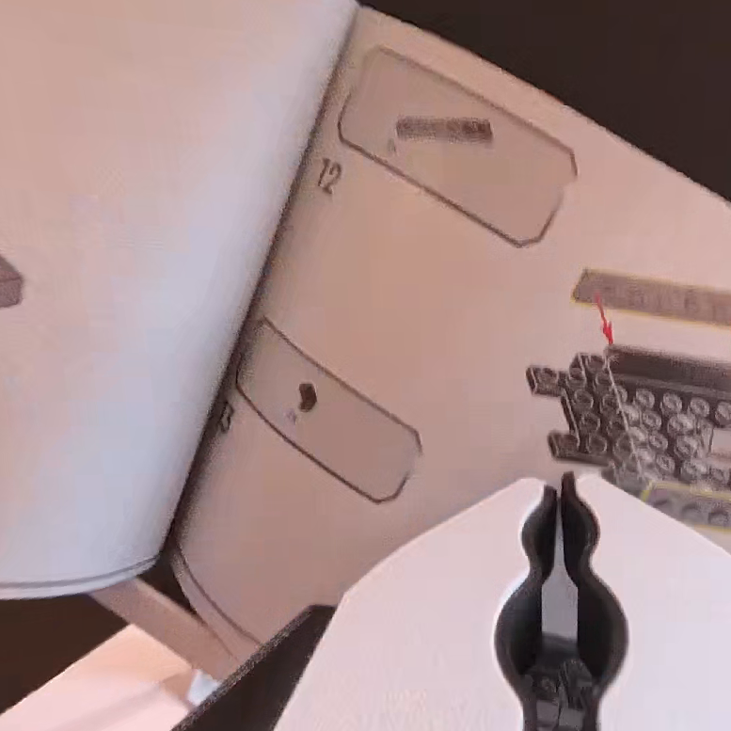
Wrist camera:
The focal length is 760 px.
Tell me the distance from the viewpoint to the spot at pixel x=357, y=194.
Close to 16.4 centimeters.
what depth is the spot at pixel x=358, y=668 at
The depth is 8.4 centimeters.
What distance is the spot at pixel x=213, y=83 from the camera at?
16.1 centimeters, roughly.
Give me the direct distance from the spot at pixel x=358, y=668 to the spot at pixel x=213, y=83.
That's roughly 11.5 centimeters.
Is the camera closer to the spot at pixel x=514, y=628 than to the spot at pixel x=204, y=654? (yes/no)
yes
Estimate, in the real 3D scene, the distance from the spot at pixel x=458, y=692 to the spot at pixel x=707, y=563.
Straight line: 4.0 centimeters.
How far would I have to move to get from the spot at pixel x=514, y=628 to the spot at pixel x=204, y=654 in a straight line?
Approximately 10.7 centimeters.
